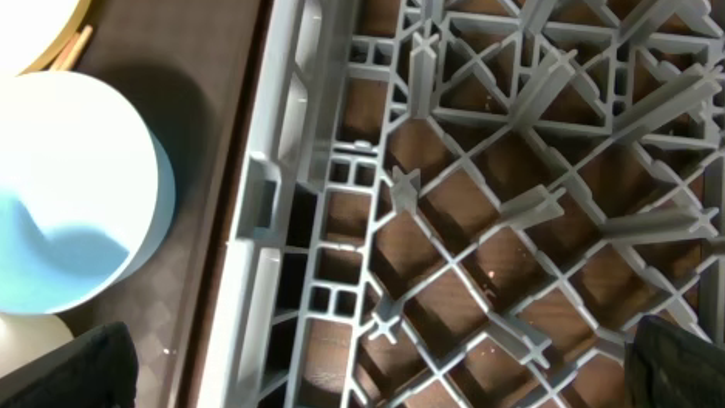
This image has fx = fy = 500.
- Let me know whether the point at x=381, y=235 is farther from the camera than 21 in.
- No
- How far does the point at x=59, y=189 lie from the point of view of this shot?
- 28.7 cm
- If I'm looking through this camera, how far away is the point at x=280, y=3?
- 18.7 cm
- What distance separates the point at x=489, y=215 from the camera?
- 27.0 cm
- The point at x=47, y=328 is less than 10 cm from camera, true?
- No
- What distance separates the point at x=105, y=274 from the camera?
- 27.6 cm
